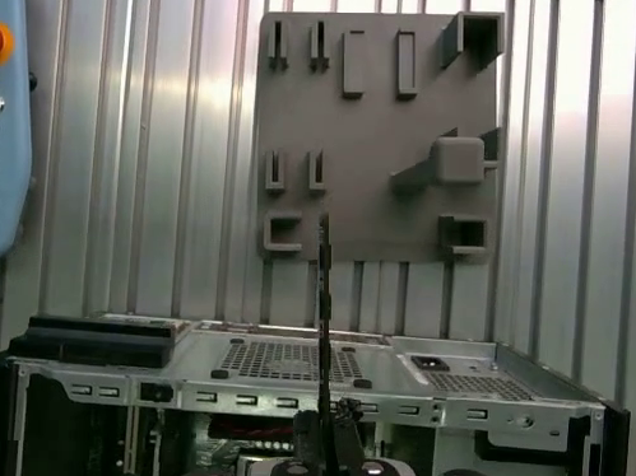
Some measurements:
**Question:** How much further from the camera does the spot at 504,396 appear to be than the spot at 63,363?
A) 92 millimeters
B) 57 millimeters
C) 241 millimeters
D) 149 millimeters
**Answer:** B)

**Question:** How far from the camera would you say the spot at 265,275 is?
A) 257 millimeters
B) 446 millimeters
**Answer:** B)

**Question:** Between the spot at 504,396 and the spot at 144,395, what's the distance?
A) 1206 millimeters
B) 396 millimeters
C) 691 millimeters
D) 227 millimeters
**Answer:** D)

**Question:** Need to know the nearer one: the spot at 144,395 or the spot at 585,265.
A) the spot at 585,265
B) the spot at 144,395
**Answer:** B)

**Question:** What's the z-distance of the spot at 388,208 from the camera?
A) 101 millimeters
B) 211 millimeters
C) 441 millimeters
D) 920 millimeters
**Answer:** C)

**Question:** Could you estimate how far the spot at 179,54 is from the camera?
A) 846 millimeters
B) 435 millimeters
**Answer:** B)

